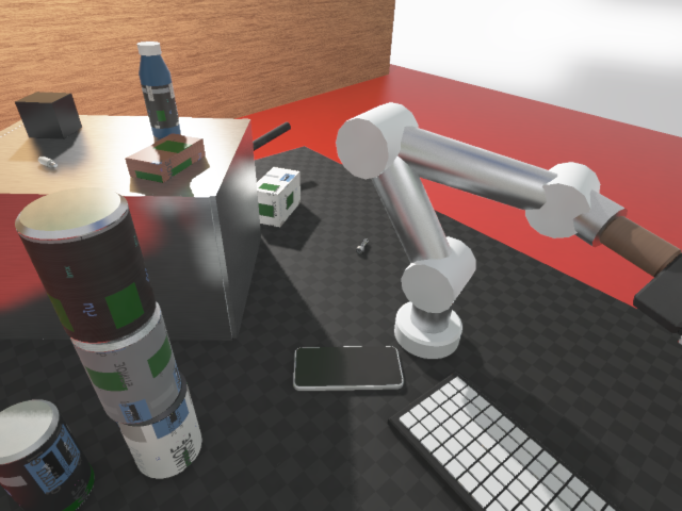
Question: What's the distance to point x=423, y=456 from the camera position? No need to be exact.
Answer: 50 cm.

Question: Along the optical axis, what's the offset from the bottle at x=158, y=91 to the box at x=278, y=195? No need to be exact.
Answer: 26 cm.

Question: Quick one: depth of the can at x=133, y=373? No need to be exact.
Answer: 38 cm.

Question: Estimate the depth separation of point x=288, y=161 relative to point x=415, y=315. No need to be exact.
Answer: 58 cm.

